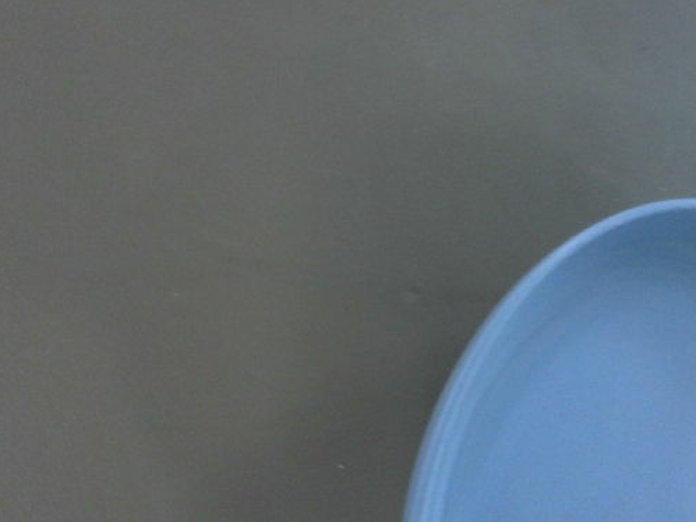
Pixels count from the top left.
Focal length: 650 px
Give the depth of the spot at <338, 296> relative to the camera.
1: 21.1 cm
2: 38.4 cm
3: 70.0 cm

1: 21.1 cm

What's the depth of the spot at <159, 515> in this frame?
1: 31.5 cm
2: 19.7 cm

2: 19.7 cm

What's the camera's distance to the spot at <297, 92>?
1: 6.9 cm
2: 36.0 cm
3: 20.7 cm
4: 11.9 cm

3: 20.7 cm

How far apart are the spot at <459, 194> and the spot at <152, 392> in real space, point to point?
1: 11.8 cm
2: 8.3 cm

1: 11.8 cm

